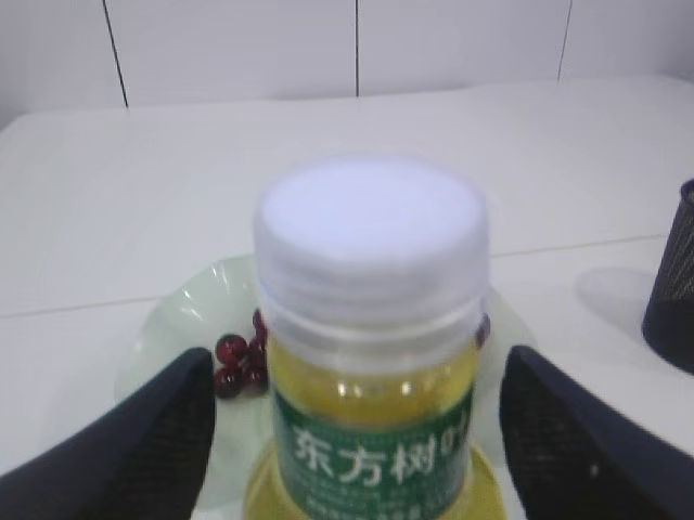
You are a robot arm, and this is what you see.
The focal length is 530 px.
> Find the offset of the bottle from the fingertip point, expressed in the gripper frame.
Right: 2mm, up: 43mm and back: 29mm
